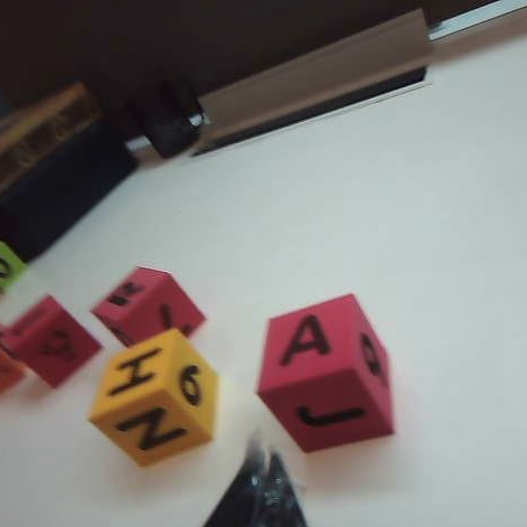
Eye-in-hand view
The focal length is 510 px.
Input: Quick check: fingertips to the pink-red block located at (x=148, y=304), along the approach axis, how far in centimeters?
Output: 23.6 centimetres.
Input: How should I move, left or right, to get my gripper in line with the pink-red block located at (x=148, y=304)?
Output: Left.
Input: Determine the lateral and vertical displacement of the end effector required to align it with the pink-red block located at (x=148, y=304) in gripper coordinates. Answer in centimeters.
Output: Left 11.5 centimetres; down 13.5 centimetres.
